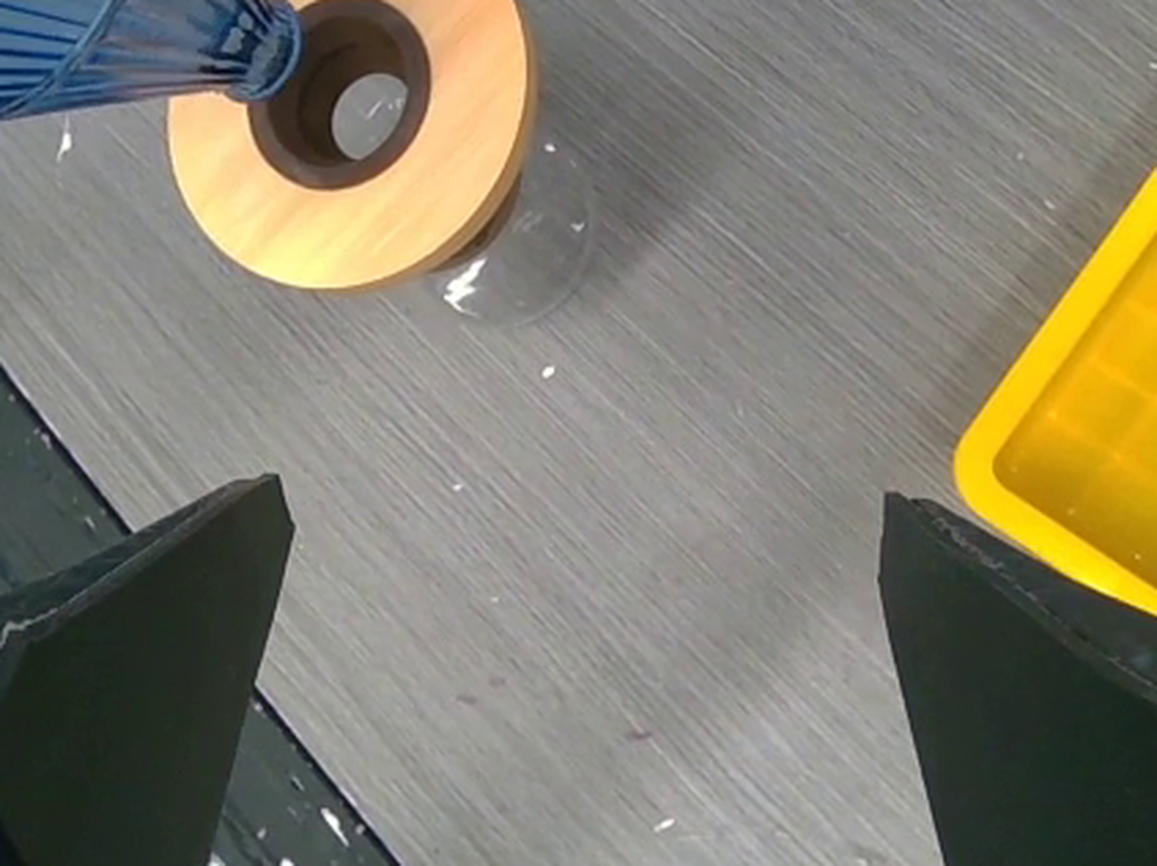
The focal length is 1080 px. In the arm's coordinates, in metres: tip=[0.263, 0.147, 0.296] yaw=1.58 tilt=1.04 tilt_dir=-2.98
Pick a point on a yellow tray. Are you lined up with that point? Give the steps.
Yellow tray: pixel (1106, 453)
Going straight down, the gripper lands at: (769, 533)
Error right in the image ≈ 0.122 m
Error up in the image ≈ 0.029 m
Image right, in the arm's axes = (cos(yaw), sin(yaw)) = (cos(1.58), sin(1.58)) = (-0.009, 1.000)
Image up, in the arm's axes = (-sin(yaw), cos(yaw)) = (-1.000, -0.009)
Move = error right × image right + error up × image up = 0.122 × (-0.009, 1.000) + 0.029 × (-1.000, -0.009) = (-0.030, 0.122) m
Target = tip + move = (0.263, 0.147) + (-0.030, 0.122) = (0.233, 0.269) m
Length of the move = √((-0.030)² + 0.122²) = 0.126 m
Lined up (within 0.02 m)? 0.126 ≥ 0.02, so no
